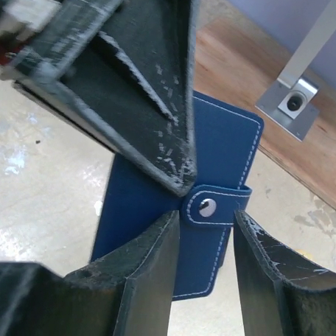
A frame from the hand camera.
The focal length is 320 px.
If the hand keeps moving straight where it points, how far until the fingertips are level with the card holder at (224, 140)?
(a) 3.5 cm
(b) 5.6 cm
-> a
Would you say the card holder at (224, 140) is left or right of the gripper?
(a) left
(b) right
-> b
